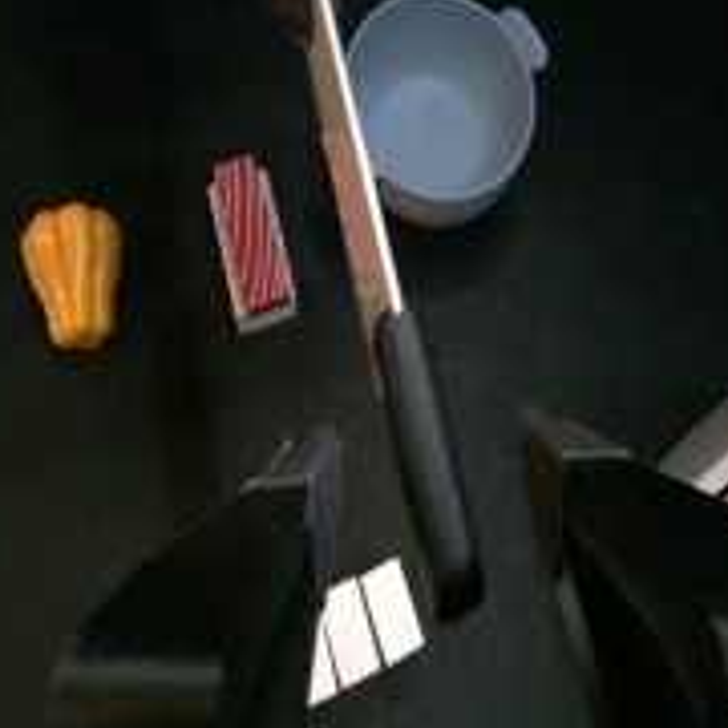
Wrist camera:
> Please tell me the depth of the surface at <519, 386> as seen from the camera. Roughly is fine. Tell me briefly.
0.45 m or so.
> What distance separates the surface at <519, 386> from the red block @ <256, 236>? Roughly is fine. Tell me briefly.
0.20 m or so.
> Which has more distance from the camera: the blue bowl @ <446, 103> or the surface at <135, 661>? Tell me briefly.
The blue bowl @ <446, 103> is more distant.
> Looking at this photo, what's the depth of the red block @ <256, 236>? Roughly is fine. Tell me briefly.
0.45 m from the camera.
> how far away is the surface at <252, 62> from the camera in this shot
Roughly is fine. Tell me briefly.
About 0.54 m from the camera.
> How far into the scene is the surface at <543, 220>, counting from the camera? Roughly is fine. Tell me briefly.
It's about 0.49 m away.
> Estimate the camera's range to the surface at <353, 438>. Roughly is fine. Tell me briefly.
Estimated at 0.44 m.
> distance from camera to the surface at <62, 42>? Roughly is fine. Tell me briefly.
Somewhere near 0.55 m.
